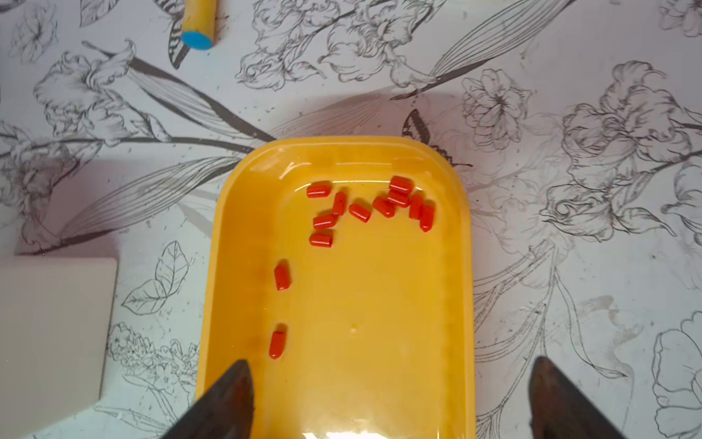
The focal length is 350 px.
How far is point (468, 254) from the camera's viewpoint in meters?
0.204

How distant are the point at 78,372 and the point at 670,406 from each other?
16.85 inches

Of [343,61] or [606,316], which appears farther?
[343,61]

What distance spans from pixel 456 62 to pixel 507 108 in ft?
0.186

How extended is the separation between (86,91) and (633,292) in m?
0.499

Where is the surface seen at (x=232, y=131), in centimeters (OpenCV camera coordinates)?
(-10.3, -7.5, 32.1)

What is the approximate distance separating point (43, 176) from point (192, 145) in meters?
0.148

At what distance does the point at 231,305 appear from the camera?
256mm

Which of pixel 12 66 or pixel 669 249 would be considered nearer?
pixel 669 249

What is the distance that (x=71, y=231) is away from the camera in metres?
0.347

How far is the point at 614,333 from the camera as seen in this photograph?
0.795 ft

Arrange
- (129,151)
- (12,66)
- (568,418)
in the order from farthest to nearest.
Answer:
1. (12,66)
2. (129,151)
3. (568,418)

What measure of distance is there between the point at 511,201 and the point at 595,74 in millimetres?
119

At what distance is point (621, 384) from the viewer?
0.786 feet

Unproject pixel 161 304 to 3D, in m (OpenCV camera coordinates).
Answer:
(-0.154, 0.063, 0.321)

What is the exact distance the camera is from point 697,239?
0.765 ft

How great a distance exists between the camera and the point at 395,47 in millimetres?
294

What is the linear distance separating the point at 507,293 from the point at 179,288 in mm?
264

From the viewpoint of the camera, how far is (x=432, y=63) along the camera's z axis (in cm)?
28.6

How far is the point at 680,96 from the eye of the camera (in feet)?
0.788

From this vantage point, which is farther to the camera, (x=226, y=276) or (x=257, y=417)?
(x=257, y=417)

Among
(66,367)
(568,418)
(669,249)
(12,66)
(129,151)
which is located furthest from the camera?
(12,66)

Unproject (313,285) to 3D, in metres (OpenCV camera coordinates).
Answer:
(-0.028, 0.047, 0.290)
